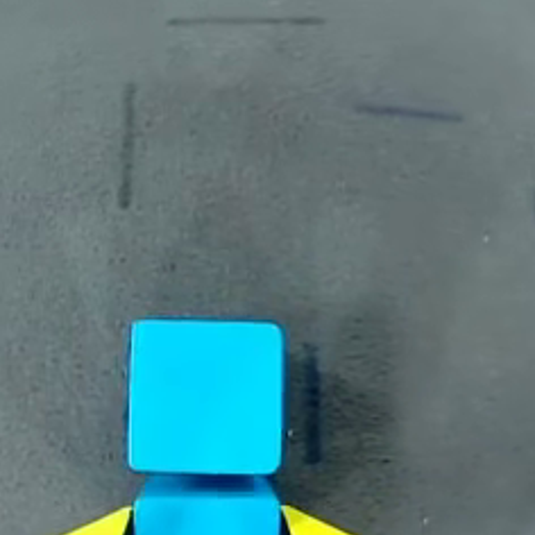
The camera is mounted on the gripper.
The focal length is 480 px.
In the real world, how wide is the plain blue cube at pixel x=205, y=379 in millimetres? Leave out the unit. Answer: 29
